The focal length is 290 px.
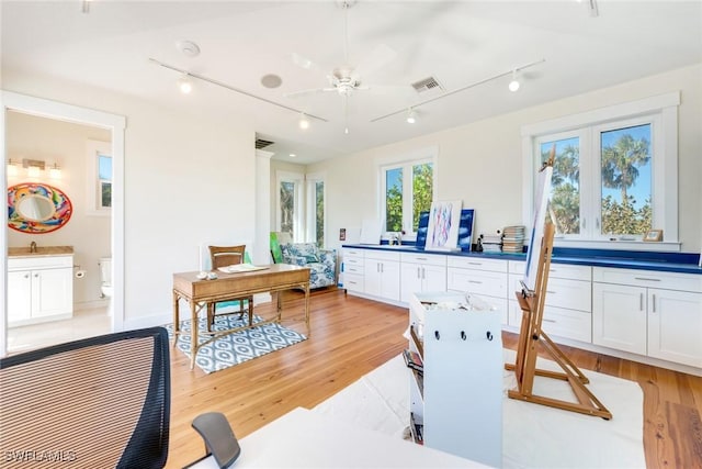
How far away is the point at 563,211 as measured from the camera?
357 cm

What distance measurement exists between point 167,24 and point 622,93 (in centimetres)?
434

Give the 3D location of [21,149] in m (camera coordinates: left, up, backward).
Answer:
(4.27, 1.09, -3.82)

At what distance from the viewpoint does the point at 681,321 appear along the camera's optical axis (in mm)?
2393

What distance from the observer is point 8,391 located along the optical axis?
0.67 metres

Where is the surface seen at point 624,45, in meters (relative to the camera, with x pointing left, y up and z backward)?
(-2.31, 1.60, -2.49)

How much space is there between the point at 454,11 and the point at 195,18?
77.4 inches

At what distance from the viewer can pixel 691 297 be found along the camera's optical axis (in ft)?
7.73

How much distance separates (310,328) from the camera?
3.50 metres

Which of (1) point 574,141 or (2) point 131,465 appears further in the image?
(1) point 574,141

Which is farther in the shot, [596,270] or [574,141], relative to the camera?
[574,141]

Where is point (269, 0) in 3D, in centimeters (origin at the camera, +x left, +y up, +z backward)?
(59, 168, -212)

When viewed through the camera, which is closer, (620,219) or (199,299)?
(199,299)

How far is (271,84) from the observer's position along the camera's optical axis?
3.22 m

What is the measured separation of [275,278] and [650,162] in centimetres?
396

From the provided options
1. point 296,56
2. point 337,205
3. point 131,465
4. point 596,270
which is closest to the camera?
point 131,465

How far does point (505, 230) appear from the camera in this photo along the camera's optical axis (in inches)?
149

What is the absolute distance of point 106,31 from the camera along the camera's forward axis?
7.75 ft

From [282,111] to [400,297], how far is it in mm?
3102

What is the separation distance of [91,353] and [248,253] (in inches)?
134

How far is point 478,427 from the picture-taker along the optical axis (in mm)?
1406

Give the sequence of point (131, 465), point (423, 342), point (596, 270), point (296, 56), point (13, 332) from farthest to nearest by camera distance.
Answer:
1. point (13, 332)
2. point (596, 270)
3. point (296, 56)
4. point (423, 342)
5. point (131, 465)

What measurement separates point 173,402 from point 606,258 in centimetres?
410
